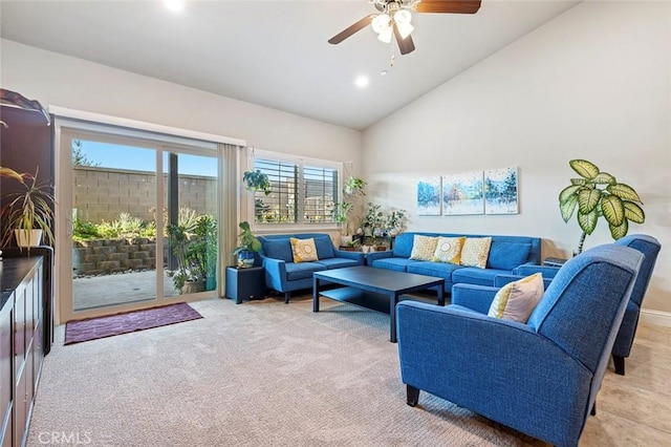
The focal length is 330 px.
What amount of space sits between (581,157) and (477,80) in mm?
1814

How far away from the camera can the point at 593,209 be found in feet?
11.2

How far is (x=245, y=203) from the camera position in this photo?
16.3 ft

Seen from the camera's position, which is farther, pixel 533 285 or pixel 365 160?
pixel 365 160

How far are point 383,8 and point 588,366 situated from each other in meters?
2.71

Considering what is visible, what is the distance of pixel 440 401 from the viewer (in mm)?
2043

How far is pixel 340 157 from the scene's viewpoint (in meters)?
6.18

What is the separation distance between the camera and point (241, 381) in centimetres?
229

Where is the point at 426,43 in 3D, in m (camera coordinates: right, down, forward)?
(1.15, -2.27, 4.14)

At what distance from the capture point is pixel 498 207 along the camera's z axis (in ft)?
15.3

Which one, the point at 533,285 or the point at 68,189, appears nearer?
the point at 533,285

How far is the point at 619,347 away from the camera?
7.73 feet

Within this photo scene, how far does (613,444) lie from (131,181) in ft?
16.0

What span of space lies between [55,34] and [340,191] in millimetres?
4325

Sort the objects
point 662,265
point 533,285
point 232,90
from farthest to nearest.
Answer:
point 232,90 → point 662,265 → point 533,285

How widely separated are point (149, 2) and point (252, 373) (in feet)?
10.9

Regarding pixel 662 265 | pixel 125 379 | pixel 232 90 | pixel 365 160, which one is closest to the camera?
pixel 125 379

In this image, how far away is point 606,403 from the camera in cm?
204

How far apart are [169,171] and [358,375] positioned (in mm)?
3528

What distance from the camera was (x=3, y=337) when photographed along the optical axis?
3.87 ft

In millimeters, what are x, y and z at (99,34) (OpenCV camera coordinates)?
(-2328, -1863, 3225)

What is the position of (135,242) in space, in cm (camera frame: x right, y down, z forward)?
(-249, 24, 409)
